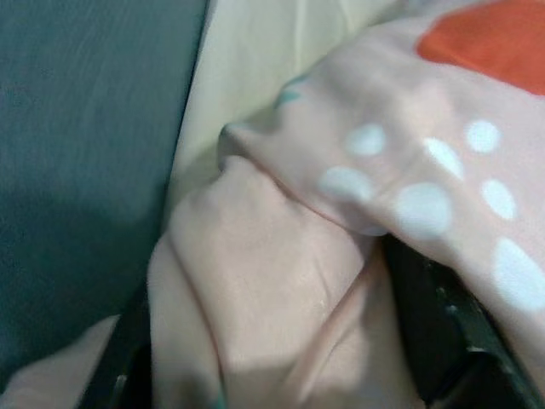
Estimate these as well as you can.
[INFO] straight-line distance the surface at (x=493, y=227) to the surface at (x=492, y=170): 17 millimetres
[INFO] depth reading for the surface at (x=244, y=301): 68 millimetres
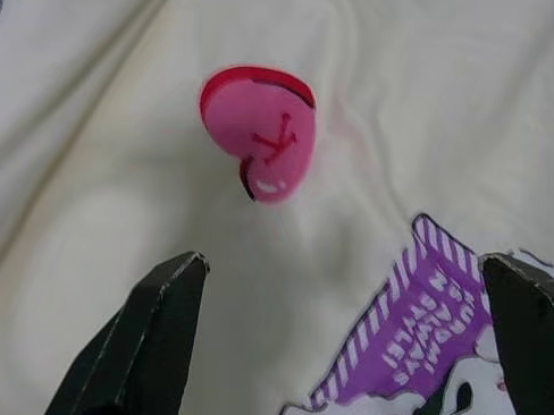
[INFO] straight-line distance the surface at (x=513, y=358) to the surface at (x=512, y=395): 7 millimetres
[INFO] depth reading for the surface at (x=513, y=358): 89 millimetres
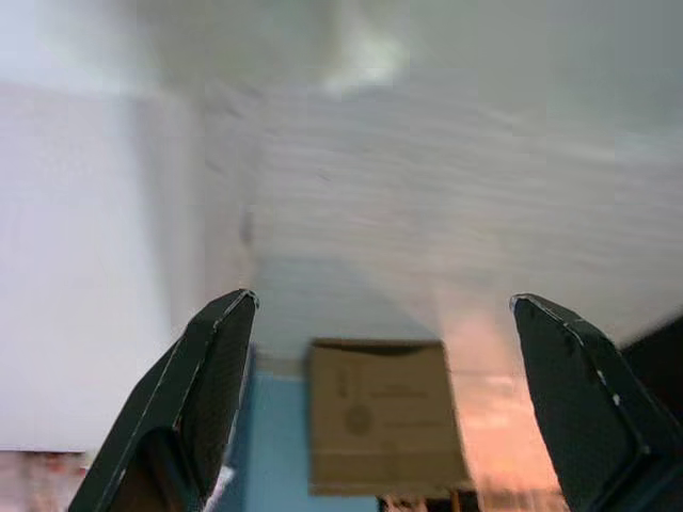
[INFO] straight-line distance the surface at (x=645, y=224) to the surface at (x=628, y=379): 953 millimetres
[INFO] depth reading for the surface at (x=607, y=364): 76 millimetres
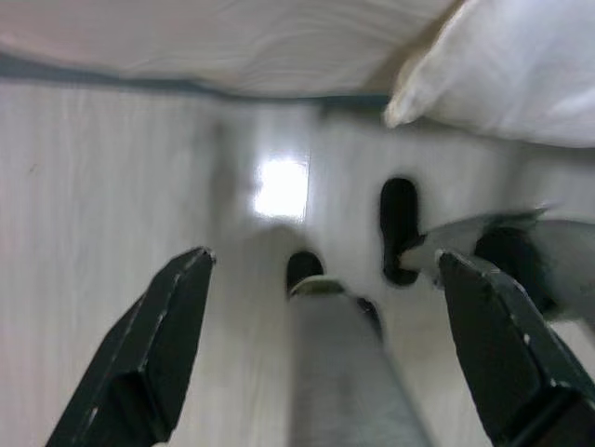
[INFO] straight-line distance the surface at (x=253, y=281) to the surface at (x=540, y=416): 591 millimetres
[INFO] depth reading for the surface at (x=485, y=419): 82 millimetres
